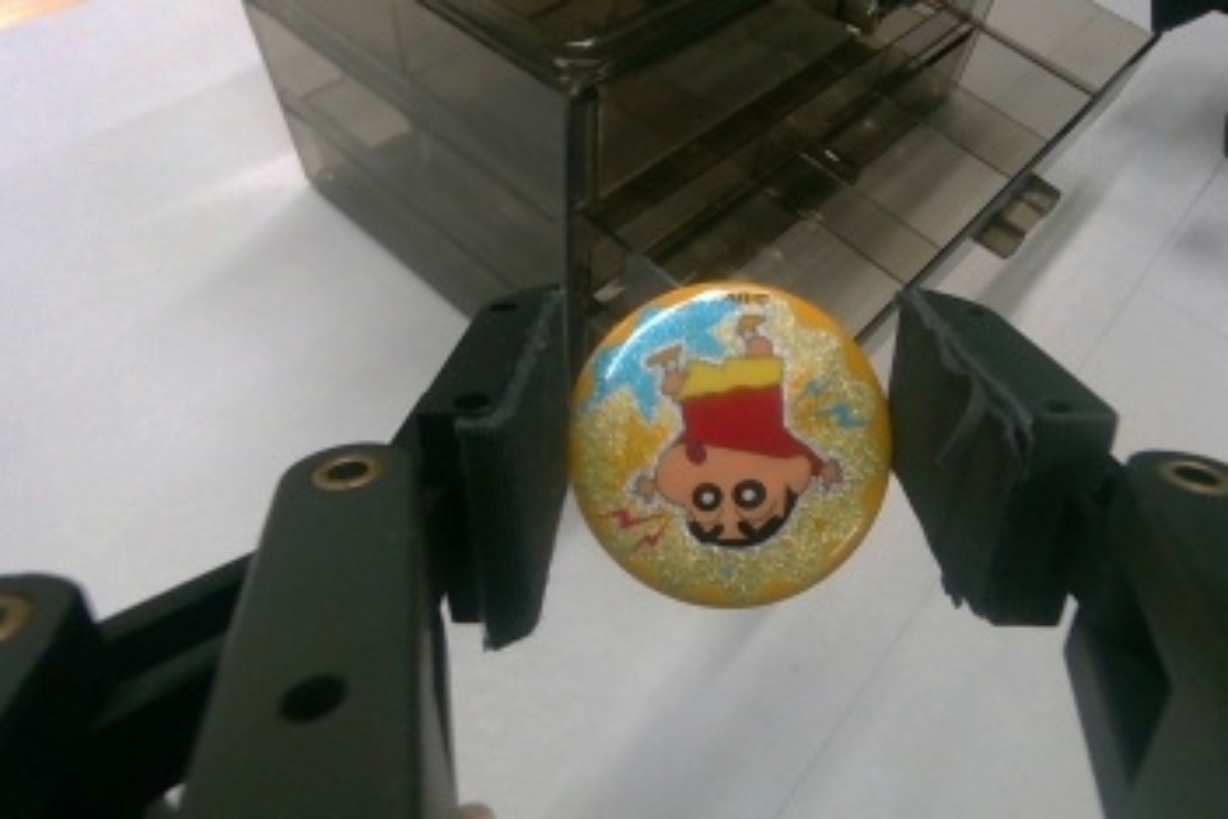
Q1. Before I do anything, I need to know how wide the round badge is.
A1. Approximately 4.0 centimetres

